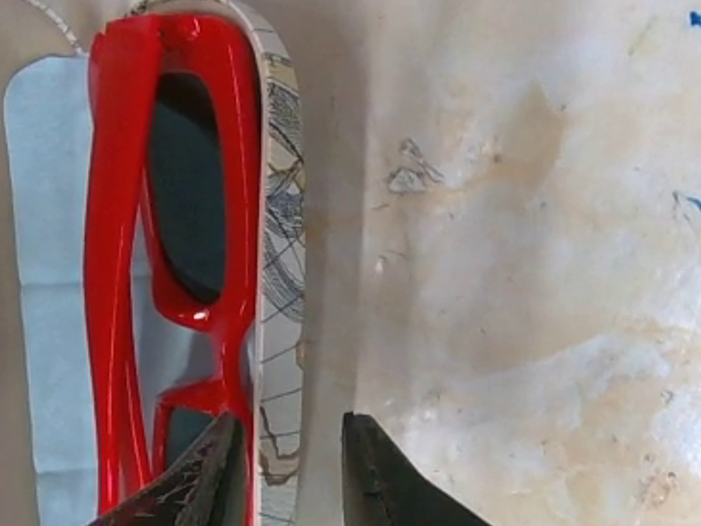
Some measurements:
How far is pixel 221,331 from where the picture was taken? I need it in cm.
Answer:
roughly 15.5 cm
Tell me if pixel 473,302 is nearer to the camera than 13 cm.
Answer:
no
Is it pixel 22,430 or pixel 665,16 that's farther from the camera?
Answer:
pixel 22,430
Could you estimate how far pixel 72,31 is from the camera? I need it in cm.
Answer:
roughly 18.9 cm
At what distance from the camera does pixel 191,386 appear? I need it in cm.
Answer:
roughly 16.3 cm
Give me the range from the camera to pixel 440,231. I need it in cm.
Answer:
roughly 17.0 cm
